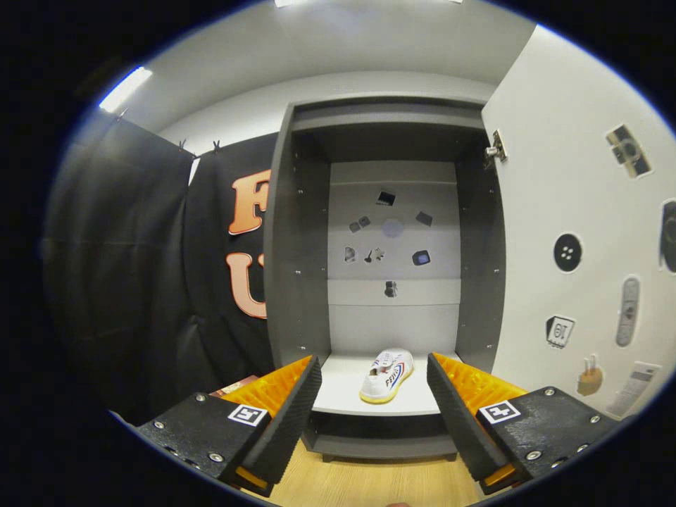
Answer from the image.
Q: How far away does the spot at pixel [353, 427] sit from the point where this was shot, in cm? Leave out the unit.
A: 39.7
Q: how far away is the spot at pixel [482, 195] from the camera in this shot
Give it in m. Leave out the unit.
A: 0.350
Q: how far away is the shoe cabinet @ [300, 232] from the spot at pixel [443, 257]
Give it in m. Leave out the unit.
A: 0.353
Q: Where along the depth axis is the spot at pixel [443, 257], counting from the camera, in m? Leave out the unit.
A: 0.529
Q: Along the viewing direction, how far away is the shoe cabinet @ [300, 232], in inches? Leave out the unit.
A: 16.0
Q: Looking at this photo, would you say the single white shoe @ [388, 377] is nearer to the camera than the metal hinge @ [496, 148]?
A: No
